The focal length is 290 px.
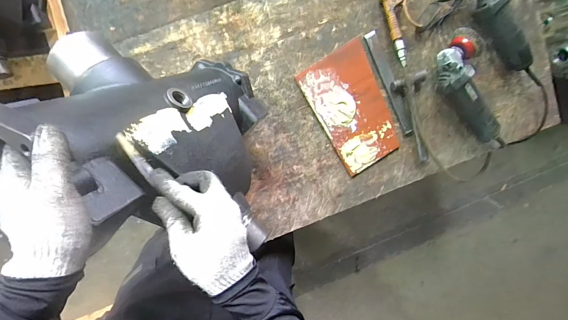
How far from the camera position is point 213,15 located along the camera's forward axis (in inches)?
26.16

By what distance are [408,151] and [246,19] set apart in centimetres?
55.4

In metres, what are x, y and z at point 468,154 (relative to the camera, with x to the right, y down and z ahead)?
(0.556, -0.017, 0.871)

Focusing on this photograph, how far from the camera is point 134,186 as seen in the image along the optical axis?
0.307 meters

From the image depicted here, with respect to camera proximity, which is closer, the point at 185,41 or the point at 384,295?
the point at 185,41

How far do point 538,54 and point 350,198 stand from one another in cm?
77.1

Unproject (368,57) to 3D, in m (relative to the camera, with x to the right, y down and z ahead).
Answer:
(0.220, -0.264, 0.747)

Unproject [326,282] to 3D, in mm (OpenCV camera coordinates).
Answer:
(201, 579, 1353)

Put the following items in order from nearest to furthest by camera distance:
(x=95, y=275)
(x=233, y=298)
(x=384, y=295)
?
(x=233, y=298) < (x=95, y=275) < (x=384, y=295)

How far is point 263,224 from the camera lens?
76.1 cm

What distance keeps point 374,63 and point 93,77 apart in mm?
634

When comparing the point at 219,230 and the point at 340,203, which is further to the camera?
the point at 340,203

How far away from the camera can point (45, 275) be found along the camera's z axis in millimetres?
231

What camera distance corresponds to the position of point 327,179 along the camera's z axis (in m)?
0.774

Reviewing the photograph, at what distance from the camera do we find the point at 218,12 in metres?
0.665

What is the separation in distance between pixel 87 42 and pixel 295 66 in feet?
1.421

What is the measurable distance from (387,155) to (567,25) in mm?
1256

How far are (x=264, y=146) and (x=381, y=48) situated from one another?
1.300ft

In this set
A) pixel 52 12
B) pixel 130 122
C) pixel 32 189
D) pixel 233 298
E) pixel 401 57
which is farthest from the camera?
pixel 52 12

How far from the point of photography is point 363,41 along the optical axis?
0.734m

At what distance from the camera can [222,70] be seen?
0.585 metres

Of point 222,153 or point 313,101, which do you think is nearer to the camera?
point 222,153

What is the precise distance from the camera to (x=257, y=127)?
724 mm
